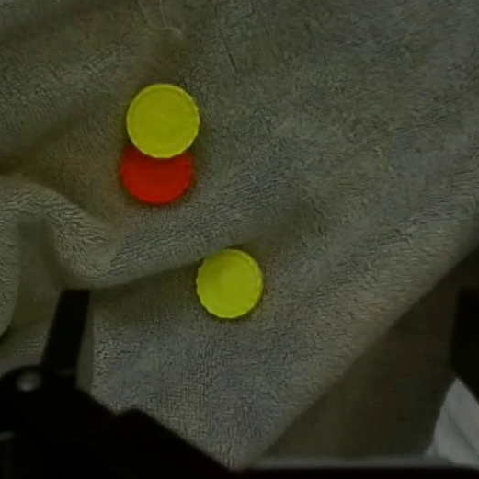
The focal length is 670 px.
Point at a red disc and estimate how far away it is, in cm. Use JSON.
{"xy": [155, 179], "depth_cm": 29.8}
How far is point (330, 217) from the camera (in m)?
0.294
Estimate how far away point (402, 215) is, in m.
0.279
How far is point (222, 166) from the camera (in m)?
0.298
